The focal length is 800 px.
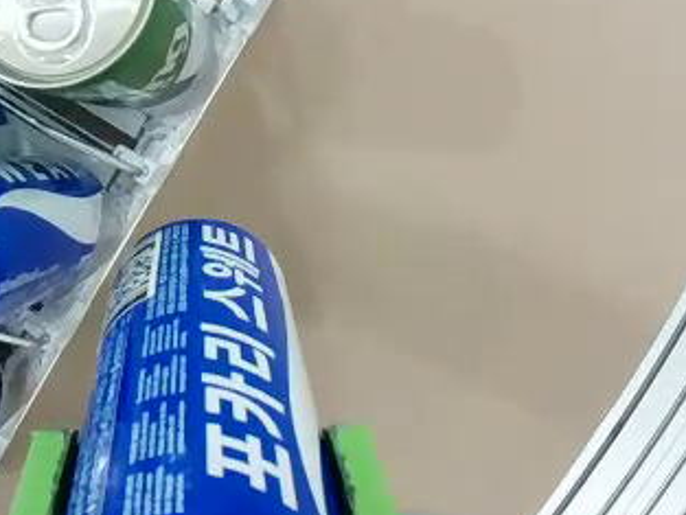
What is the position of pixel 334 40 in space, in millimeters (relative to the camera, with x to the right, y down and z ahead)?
(-2, -87, 312)

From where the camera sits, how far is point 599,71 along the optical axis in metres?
0.319

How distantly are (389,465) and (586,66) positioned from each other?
189mm

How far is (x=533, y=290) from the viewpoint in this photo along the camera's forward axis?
1.083 ft

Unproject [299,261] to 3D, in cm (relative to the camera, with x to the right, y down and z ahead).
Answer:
(-1.8, 0.2, 32.3)

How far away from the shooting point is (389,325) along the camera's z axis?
1.078ft

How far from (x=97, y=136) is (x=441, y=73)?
0.142 meters

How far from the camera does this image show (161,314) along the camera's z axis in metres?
0.159

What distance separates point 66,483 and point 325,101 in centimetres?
21.7

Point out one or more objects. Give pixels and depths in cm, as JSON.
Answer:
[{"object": "blue Pocari Sweat can", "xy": [198, 410], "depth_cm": 12.8}]

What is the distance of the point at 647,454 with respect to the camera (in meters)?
0.487

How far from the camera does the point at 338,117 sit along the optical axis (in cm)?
31.6

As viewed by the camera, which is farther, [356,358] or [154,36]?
[356,358]

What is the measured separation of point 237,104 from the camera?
0.313 m

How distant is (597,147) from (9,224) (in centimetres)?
23.9

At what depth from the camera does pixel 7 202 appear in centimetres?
19.4

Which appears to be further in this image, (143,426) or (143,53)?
(143,53)

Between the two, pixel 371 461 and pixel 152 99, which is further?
pixel 152 99
